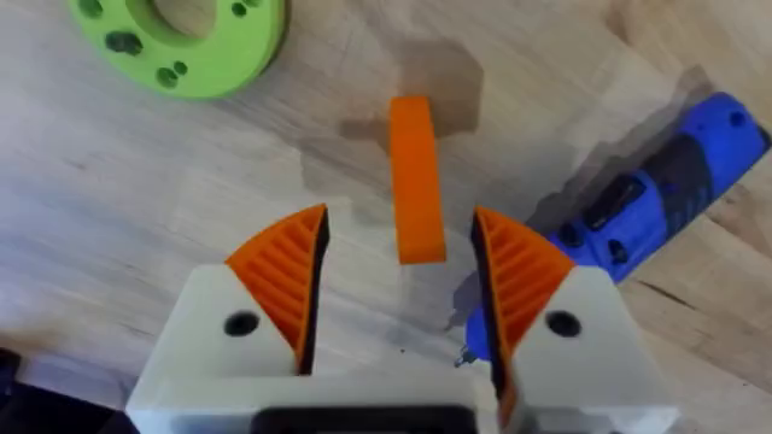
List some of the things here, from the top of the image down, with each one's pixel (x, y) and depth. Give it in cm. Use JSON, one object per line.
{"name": "green plastic ring", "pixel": [245, 36], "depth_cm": 19.8}
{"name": "blue electric screwdriver", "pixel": [718, 140], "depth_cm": 21.7}
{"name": "orange rectangular block", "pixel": [415, 176], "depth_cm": 18.5}

